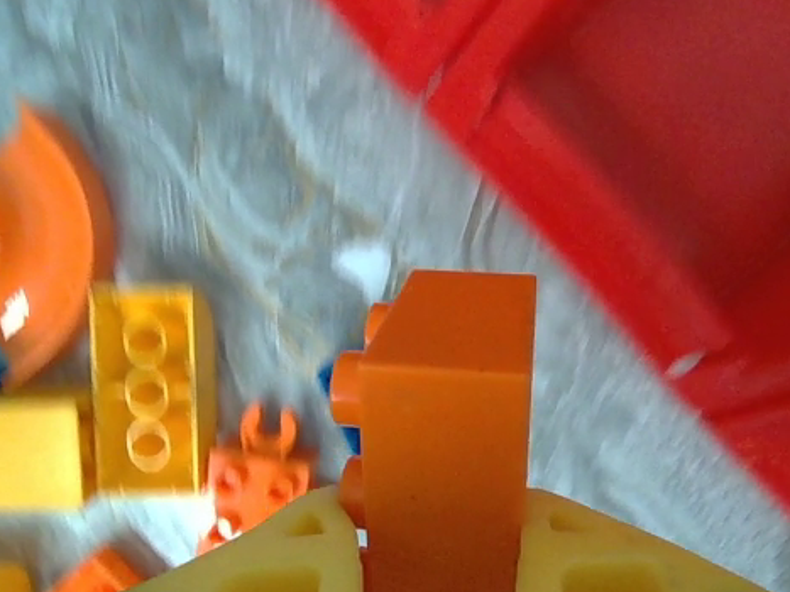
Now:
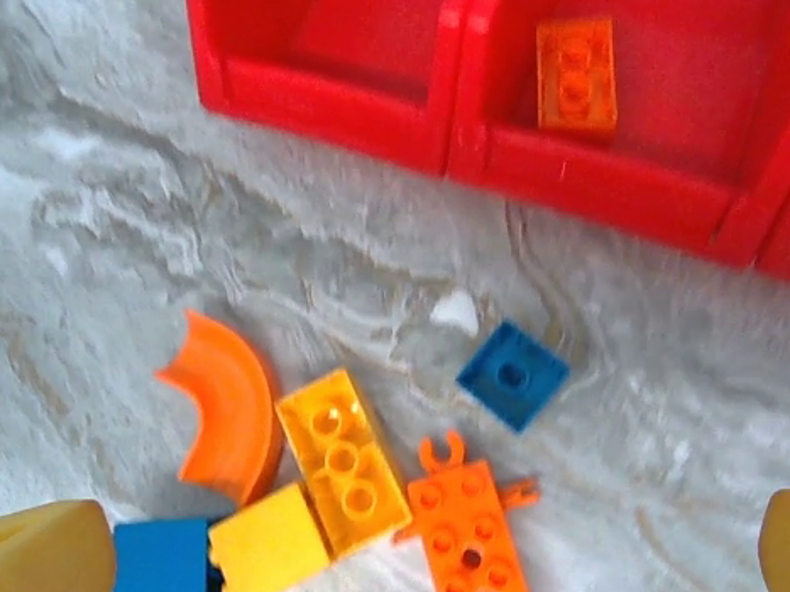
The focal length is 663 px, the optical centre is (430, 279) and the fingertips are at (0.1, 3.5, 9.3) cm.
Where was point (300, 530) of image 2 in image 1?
[60, 454]
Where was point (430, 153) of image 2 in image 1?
[417, 68]
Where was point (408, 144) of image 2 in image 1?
[394, 41]
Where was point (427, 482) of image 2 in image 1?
[233, 462]
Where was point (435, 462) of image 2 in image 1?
[257, 437]
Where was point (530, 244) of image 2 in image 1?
[492, 229]
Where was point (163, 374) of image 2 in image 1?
out of view
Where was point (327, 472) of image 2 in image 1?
[122, 397]
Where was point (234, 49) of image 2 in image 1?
out of view
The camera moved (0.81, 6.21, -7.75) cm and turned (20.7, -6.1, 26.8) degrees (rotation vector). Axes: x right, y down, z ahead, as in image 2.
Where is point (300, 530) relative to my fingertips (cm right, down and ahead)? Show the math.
Same point in image 1: (60, 454)
Lens distortion: small
With the camera's turn undone = (60, 454) rotated by (-20.7, 6.1, -26.8) degrees = (271, 900)
Parallax in y = 900 − 530 = 370 px
Pixels from centre = 900 − 279 = 621 px
Depth = (focal length × move down − pixels from centre × move ahead) / parallax = (663 × 6.21 − 621 × (-7.75)) / 370 = (4117.23 − (-4812.75)) / 370 = 8929.98 / 370 = 24.1 cm
Right of the camera = (x − centre x) × depth / focal length = (300 − 430) × 24.1 / 663 = -4.7 cm
Down from the camera = (y − centre y) × depth / focal length = (530 − 279) × 24.1 / 663 = 9.1 cm
From the fingertips = (right, down, depth) − fingertips = (-4.7, 9.1, 24.1) − (0.1, 3.5, 9.3) = (-4.8, 5.6, 14.8) cm
Between the fingers? no
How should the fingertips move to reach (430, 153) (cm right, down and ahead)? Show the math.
Same point in image 1: (417, 68)
Lens distortion: small
With the camera's turn undone = (417, 68) rotated by (-20.7, 6.1, -26.8) degrees = (449, 317)
Parallax in y = 317 − 153 = 164 px
Pixels from centre = 317 − 279 = 38 px
Depth = (focal length × move down − pixels from centre × move ahead) / parallax = (663 × 6.21 − 38 × (-7.75)) / 164 = (4117.23 − (-294.5)) / 164 = 4411.73 / 164 = 26.9 cm
Right of the camera = (x − centre x) × depth / focal length = (430 − 430) × 26.9 / 663 = 0.0 cm
Down from the camera = (y − centre y) × depth / focal length = (153 − 279) × 26.9 / 663 = -5.1 cm
From the fingertips = (right, down, depth) − fingertips = (0.0, -5.1, 26.9) − (0.1, 3.5, 9.3) = (-0.1, -8.6, 17.6) cm
Between the fingers? no
